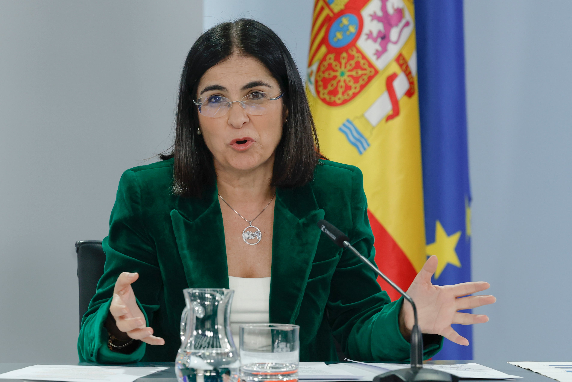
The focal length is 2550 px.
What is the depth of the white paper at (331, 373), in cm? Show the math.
Endpoints: (298, 375), (358, 376)
Real size ≈ 8.4 cm
Apparent size = sqrt((358 - 298)^2 + (376 - 375)^2) = 60 px
Distance = focal length * real size / apparent size = 2550 * 8.4 / 60 = 357.0 cm
